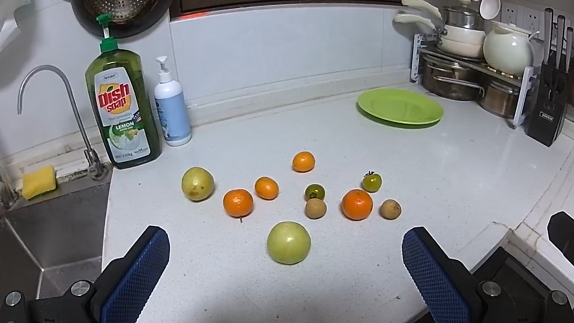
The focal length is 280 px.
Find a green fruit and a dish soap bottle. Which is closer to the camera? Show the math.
Green fruit: pixel (287, 243), depth ≈ 29.6 cm
Dish soap bottle: pixel (114, 77), depth ≈ 41.4 cm
Comparison: 29.6 < 41.4
Answer: green fruit
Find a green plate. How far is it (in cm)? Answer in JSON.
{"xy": [400, 106], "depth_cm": 68.4}
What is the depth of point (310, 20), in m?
0.658
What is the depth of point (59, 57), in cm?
43.6
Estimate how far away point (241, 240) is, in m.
0.347
